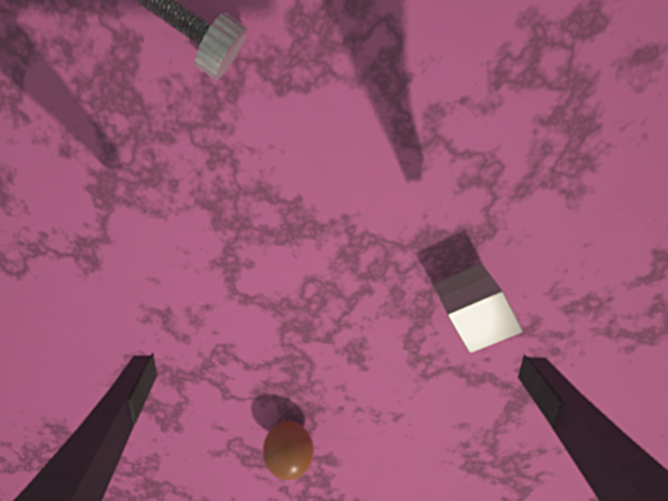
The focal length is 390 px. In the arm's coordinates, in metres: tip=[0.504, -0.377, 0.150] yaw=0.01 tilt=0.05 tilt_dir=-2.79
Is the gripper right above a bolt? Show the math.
Bolt: at (214, 42)
Spot straight below the gripper: (331, 264)
Offset right in the image ~ -0.038 m
Offset up in the image ~ 0.086 m
Image right, in the arm's axes = (cos(yaw), sin(yaw)) = (cos(0.01), sin(0.01)) = (1.000, 0.010)
Image up, in the arm's axes = (-sin(yaw), cos(yaw)) = (-0.010, 1.000)
Move = offset right * image right + offset up * image up = -0.038 * (1.000, 0.010) + 0.086 * (-0.010, 1.000) = (-0.039, 0.086) m
New position = tip + move = (0.504, -0.377) + (-0.039, 0.086) = (0.465, -0.291) m
Distance to move = sqrt((-0.039)**2 + 0.086**2) = 0.094 m
Lined up (within 0.02 m)? 0.094 >= 0.02, so no
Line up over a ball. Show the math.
Ball: at (288, 451)
Spot straight below the gripper: (331, 264)
Offset right in the image ~ -0.018 m
Offset up in the image ~ -0.089 m
Image right, in the arm's axes = (cos(yaw), sin(yaw)) = (cos(0.01), sin(0.01)) = (1.000, 0.010)
Image up, in the arm's axes = (-sin(yaw), cos(yaw)) = (-0.010, 1.000)
Move = offset right * image right + offset up * image up = -0.018 * (1.000, 0.010) + (-0.089) * (-0.010, 1.000) = (-0.017, -0.089) m
New position = tip + move = (0.504, -0.377) + (-0.017, -0.089) = (0.487, -0.466) m
Distance to move = sqrt((-0.017)**2 + (-0.089)**2) = 0.091 m
Lined up already (within 0.02 m)? 0.091 >= 0.02, so no
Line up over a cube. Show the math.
Cube: at (478, 307)
Spot straight below the gripper: (331, 264)
Offset right in the image ~ 0.054 m
Offset up in the image ~ -0.005 m
Image right, in the arm's axes = (cos(yaw), sin(yaw)) = (cos(0.01), sin(0.01)) = (1.000, 0.010)
Image up, in the arm's axes = (-sin(yaw), cos(yaw)) = (-0.010, 1.000)
Move = offset right * image right + offset up * image up = 0.054 * (1.000, 0.010) + (-0.005) * (-0.010, 1.000) = (0.054, -0.004) m
New position = tip + move = (0.504, -0.377) + (0.054, -0.004) = (0.558, -0.381) m
Distance to move = sqrt(0.054**2 + (-0.004)**2) = 0.054 m
Lined up already (within 0.02 m)? 0.054 >= 0.02, so no
